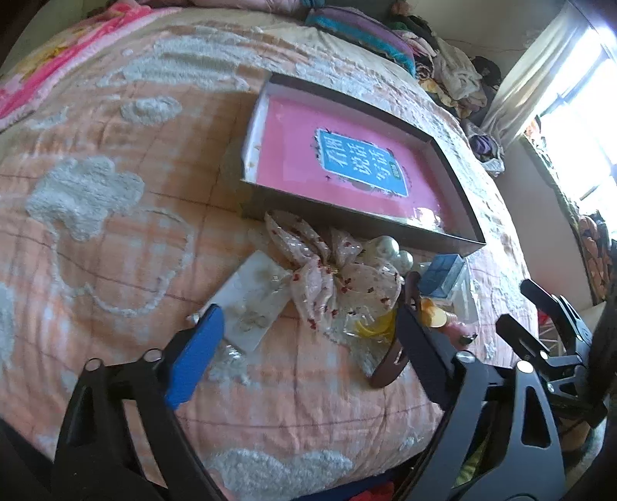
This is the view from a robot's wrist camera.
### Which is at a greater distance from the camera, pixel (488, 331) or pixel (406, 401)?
The more distant is pixel (488, 331).

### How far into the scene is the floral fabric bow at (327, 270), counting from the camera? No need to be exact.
Close to 6 in.

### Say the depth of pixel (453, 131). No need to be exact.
Around 23 in.

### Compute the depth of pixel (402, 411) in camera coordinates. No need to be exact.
Looks like 6 in.

